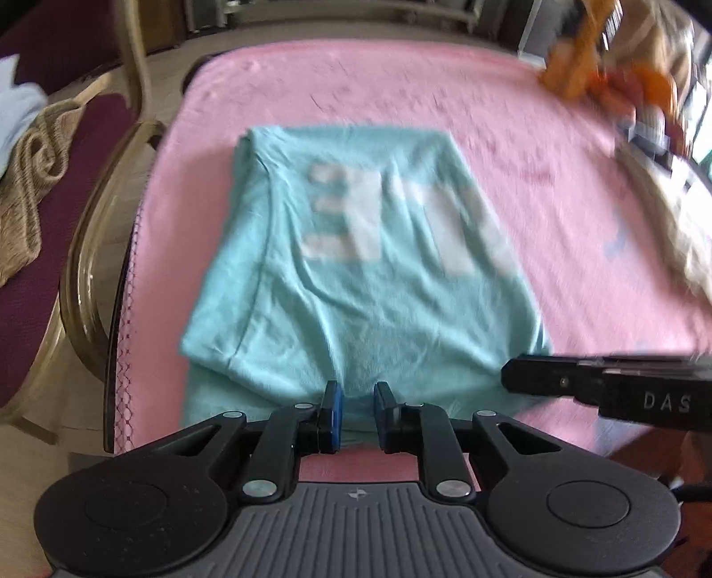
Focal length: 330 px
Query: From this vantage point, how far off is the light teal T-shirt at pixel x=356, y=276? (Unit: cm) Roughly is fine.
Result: 17
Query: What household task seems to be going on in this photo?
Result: Folding clothes
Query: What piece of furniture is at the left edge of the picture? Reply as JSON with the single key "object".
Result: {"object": "chair"}
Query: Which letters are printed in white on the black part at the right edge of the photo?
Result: DAS
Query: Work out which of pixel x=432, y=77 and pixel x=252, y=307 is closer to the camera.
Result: pixel x=252, y=307
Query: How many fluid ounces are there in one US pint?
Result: 16 fluid ounces
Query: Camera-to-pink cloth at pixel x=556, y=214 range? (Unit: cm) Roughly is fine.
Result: 23
